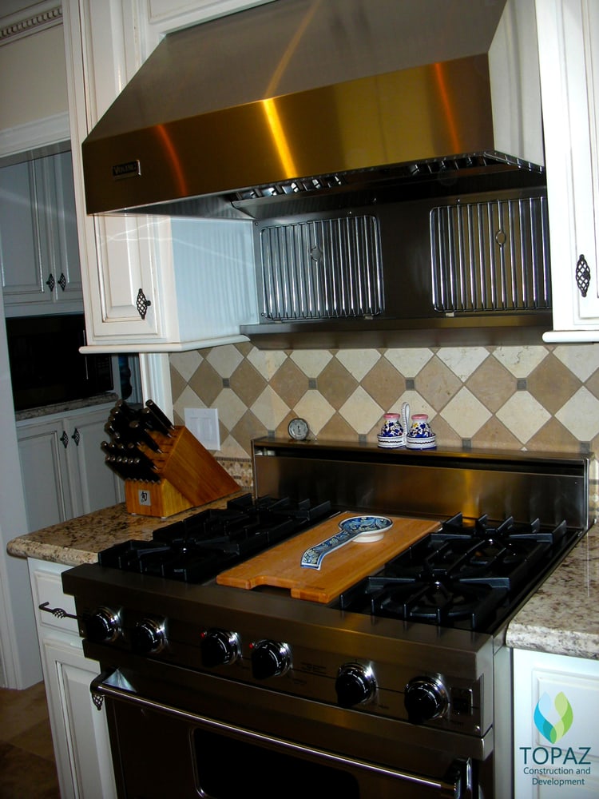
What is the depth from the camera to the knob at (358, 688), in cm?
131.7
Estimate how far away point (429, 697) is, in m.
1.226
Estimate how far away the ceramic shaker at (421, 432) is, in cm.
200.2
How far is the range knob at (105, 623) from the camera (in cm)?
163.7
